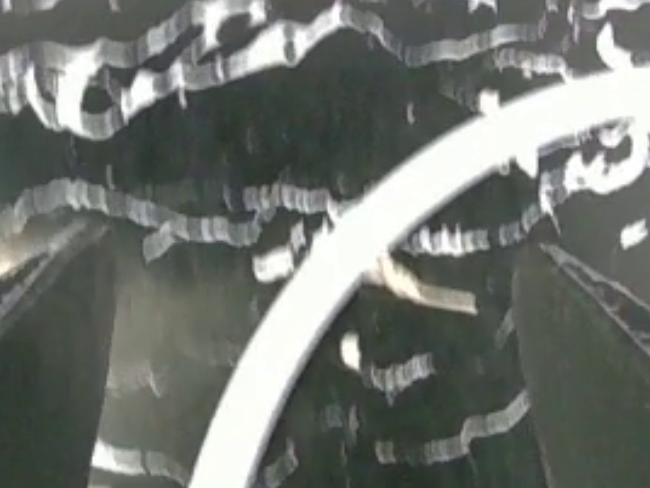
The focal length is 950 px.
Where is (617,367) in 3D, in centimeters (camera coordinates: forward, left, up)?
(9.4, -2.8, -1.2)

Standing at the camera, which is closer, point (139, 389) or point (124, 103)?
point (139, 389)

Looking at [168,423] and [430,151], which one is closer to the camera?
[168,423]

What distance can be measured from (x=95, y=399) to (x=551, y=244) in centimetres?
17.9

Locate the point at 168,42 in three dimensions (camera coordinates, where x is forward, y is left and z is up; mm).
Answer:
(293, 49, 63)

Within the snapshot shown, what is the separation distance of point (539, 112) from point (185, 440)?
0.142m

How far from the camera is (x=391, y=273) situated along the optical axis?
282 mm

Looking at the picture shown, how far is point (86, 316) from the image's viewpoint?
138 millimetres

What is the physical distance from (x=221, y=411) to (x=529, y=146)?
122 millimetres

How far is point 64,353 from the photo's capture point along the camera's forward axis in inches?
5.01

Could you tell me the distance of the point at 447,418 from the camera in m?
0.272

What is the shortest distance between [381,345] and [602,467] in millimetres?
175

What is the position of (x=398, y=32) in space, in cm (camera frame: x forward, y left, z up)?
(30.3, -2.4, 6.8)

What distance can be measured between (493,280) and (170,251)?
95mm

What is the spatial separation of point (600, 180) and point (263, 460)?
0.133 metres

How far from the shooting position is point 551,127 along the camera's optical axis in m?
0.292

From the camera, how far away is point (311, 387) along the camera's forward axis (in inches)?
10.63

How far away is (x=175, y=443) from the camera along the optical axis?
0.262 m

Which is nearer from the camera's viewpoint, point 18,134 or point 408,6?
point 18,134

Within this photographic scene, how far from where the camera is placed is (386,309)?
0.278 metres

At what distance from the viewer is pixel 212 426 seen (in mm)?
264
